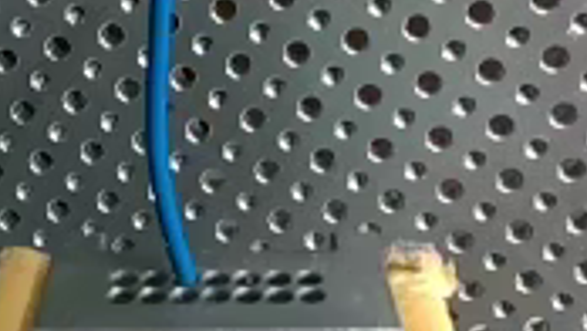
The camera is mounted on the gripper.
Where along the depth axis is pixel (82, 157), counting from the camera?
About 359 mm from the camera.
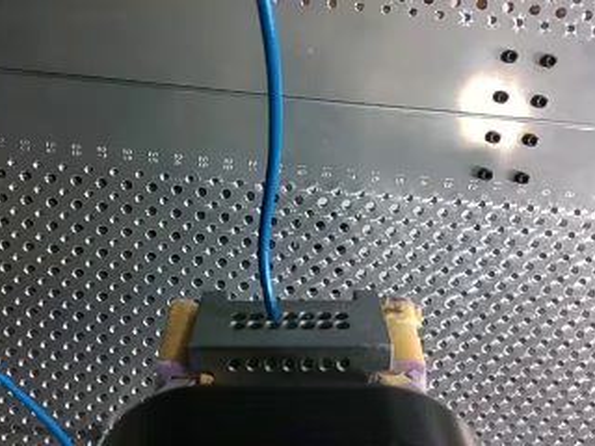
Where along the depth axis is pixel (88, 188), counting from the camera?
About 451 mm from the camera.
